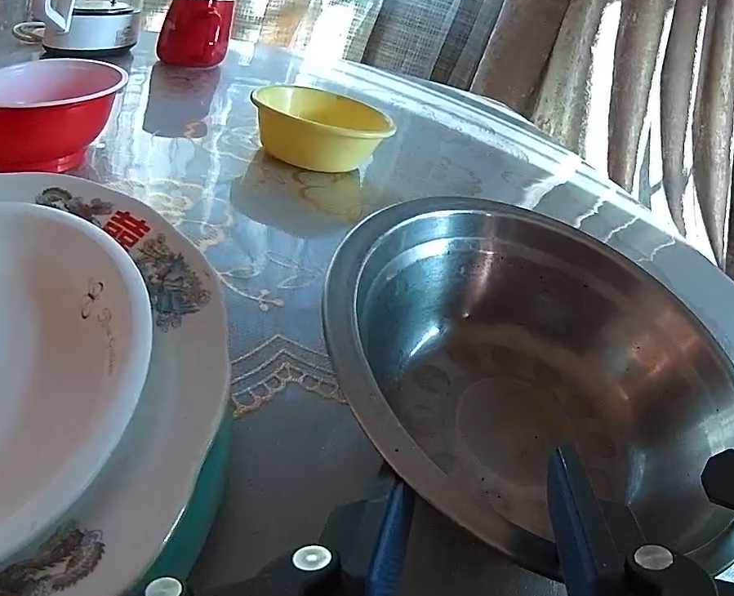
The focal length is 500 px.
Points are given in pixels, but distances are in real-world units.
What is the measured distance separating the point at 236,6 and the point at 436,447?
1064 millimetres

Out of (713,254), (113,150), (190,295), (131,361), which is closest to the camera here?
(131,361)

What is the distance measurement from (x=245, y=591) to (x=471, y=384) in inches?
5.60

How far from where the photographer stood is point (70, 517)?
90mm

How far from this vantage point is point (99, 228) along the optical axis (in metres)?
0.176

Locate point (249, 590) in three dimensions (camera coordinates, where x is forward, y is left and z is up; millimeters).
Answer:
(71, 22, -47)

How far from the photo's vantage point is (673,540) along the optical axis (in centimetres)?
13.0

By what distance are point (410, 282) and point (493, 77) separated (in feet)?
3.367

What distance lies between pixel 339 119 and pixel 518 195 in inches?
7.34

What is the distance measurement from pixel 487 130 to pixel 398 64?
21.27 inches

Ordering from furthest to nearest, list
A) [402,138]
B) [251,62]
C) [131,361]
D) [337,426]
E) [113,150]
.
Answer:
[251,62] → [402,138] → [113,150] → [337,426] → [131,361]

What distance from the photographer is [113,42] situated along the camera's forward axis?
494 millimetres

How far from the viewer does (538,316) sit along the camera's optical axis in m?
0.214

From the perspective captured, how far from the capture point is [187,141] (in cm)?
35.2

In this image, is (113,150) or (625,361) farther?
(113,150)

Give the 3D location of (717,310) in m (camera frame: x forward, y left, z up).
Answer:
(0.402, -0.338, -0.009)

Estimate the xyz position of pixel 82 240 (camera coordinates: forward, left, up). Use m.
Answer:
(0.162, 0.106, 0.022)

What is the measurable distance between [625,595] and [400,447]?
60mm

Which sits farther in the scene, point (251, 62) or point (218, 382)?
point (251, 62)

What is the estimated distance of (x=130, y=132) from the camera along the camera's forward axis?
0.342 m

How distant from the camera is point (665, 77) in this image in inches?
40.29

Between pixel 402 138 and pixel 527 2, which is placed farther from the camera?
pixel 527 2

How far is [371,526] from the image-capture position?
87 millimetres
